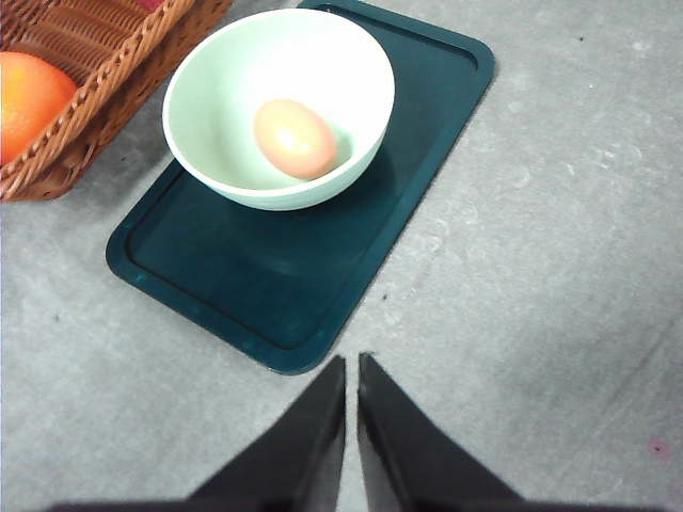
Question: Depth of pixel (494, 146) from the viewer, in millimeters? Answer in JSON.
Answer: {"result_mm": 322}

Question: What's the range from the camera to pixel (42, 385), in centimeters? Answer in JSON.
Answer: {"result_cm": 28.8}

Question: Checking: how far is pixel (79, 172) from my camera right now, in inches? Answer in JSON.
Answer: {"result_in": 13.3}

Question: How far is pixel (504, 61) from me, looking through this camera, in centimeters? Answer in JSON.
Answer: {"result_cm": 34.9}

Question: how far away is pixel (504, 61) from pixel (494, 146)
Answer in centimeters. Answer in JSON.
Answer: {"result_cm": 7.4}

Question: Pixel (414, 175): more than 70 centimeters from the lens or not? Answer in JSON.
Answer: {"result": false}

